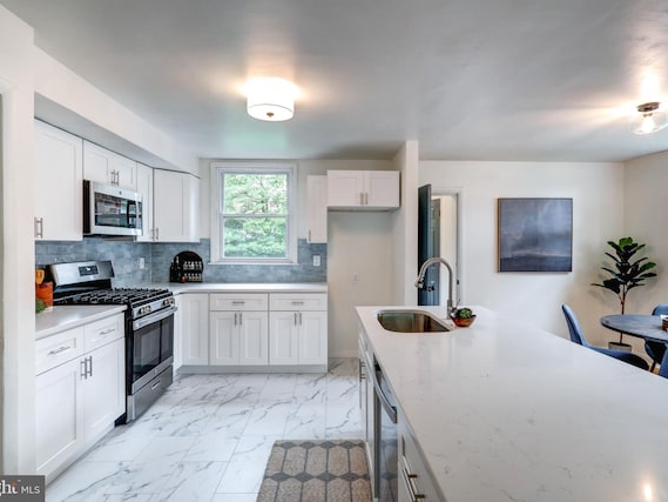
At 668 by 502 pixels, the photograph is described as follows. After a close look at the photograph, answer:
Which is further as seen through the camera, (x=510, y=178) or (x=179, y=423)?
(x=510, y=178)

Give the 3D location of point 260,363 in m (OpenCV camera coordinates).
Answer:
(-0.78, 1.20, 3.68)

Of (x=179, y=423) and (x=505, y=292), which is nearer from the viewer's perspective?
(x=179, y=423)

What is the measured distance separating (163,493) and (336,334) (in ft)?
8.17

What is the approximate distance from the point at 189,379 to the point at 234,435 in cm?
131

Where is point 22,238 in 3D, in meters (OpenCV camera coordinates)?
(-1.47, -0.06, 1.65)

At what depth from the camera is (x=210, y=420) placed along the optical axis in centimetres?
277

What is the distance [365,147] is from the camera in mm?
3700

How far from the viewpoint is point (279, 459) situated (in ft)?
7.41

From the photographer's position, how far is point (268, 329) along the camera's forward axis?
145 inches

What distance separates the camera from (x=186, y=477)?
2092mm

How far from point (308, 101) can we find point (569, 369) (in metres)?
2.25

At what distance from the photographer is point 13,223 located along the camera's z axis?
5.27 feet

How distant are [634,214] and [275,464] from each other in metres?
4.82

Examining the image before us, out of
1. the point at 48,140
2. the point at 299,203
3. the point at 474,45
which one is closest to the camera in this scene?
the point at 474,45

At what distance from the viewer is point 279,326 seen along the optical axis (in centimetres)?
369

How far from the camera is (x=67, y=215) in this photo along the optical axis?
2.51 metres

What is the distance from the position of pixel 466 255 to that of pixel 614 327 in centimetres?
184

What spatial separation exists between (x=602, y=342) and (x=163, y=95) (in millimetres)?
5486

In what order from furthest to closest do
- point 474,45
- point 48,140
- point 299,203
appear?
1. point 299,203
2. point 48,140
3. point 474,45

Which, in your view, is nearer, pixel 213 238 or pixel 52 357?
pixel 52 357

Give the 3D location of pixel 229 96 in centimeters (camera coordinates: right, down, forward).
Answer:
(-74, -109, 247)

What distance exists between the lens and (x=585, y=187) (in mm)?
4314
